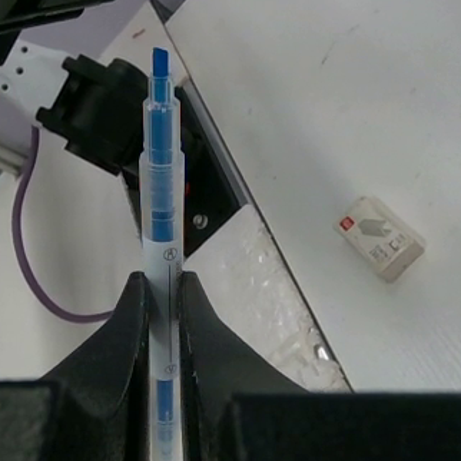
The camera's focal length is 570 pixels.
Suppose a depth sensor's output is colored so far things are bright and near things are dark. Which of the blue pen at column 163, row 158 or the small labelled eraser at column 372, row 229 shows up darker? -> the blue pen
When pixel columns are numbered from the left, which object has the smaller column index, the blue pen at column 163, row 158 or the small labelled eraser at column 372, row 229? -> the blue pen
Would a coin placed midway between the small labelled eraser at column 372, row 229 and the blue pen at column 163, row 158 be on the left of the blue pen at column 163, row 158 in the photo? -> no
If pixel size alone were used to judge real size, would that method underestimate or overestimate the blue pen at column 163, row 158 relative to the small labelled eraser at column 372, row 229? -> overestimate
